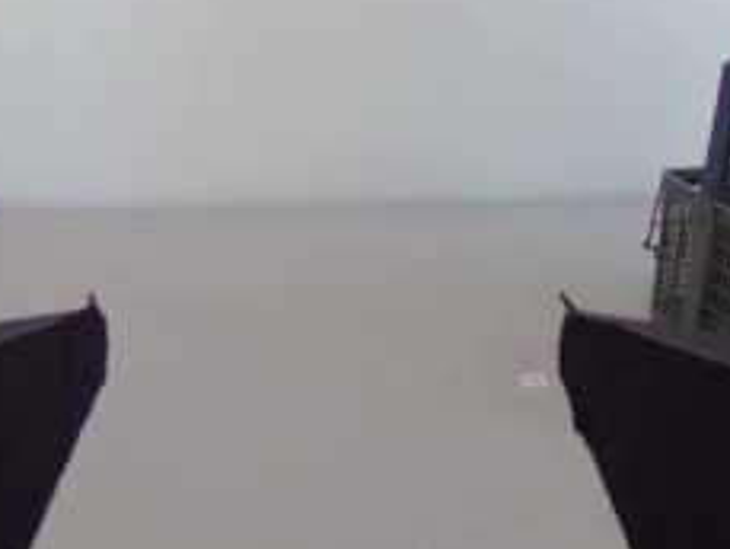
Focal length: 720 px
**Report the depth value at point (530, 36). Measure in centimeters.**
75.9 centimeters

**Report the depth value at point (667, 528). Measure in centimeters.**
8.2 centimeters

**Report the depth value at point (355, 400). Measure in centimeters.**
44.9 centimeters

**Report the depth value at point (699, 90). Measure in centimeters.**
79.8 centimeters

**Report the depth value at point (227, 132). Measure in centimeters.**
77.8 centimeters

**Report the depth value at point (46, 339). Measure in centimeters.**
8.7 centimeters

